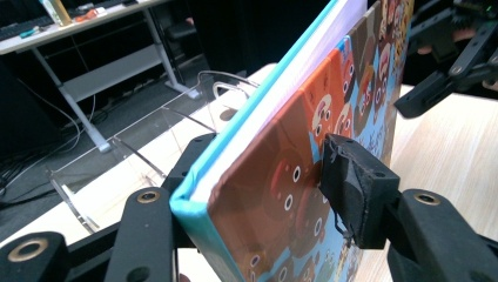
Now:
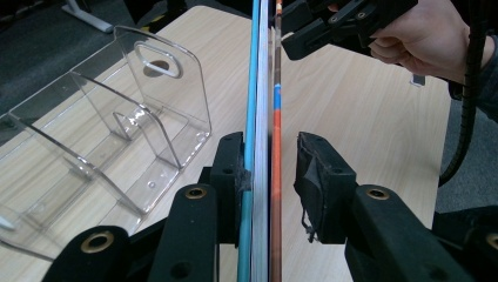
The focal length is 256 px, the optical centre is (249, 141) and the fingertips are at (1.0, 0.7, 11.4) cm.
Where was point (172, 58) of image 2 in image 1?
[243, 93]
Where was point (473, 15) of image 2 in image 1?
out of view
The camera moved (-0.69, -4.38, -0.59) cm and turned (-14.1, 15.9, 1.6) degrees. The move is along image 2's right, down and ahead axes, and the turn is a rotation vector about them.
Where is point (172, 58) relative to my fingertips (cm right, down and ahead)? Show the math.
In image 1: (243, 93)
Lens distortion: small
With the camera's turn undone = (243, 93) rotated by (14.1, -15.9, -1.6) degrees = (163, 20)
Disparity in y = 20 - 58 = -38 px
Pixels from centre = 20 - 141 = -121 px
Depth = (focal length * move down - pixels from centre * move ahead) / disparity = (256 * (-4.38) - (-121) * (-0.59)) / (-38) = (-1121.28 - 71.39) / (-38) = -1192.67 / (-38) = 31.4 cm
Right of the camera = (x - centre x) * depth / focal length = (172 - 249) * 31.4 / 256 = -9.4 cm
Down from the camera = (y - centre y) * depth / focal length = (58 - 141) * 31.4 / 256 = -10.2 cm
From the fingertips = (right, down, depth) - fingertips = (-9.4, -10.2, 31.4) - (1.0, 0.7, 11.4) = (-10.4, -10.9, 20.0) cm
Between the fingers? no
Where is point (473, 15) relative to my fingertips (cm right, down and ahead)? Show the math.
In image 1: out of view, so can't triangulate
Estimated depth: about 21.7 cm
Right of the camera: about 19.2 cm
Down from the camera: about -10.7 cm
From the fingertips = (right, down, depth) - fingertips = (19.2, -10.7, 21.7) - (1.0, 0.7, 11.4) = (18.2, -11.4, 10.3) cm
Between the fingers? no
